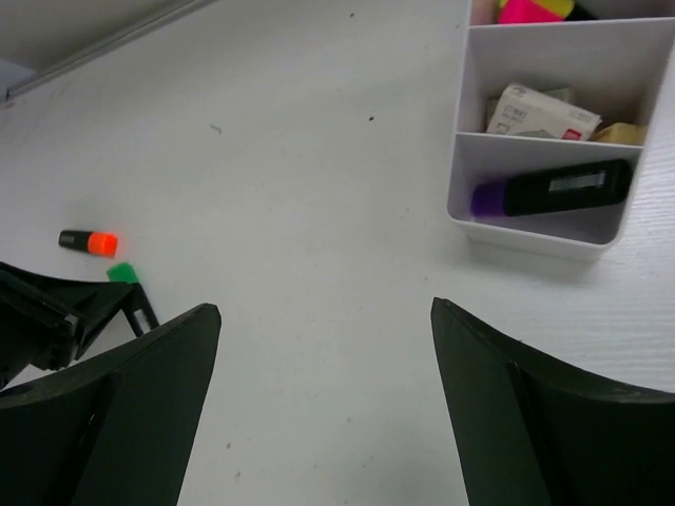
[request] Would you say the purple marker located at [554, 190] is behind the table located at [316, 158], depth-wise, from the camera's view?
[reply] no
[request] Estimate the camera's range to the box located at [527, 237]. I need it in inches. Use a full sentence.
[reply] In camera coordinates, the box located at [527, 237] has a depth of 9.6 in.
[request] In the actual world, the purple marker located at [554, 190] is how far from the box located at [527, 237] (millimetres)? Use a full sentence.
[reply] The straight-line distance between the purple marker located at [554, 190] and the box located at [527, 237] is 31 mm.
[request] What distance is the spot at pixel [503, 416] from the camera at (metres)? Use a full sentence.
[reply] The estimated depth of the spot at pixel [503, 416] from the camera is 0.085 m.
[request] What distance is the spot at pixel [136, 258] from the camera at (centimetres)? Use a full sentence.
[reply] The camera is separated from the spot at pixel [136, 258] by 48.1 cm.
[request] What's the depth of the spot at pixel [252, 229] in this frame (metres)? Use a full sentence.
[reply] Relative to the camera, the spot at pixel [252, 229] sits at a depth of 0.411 m.
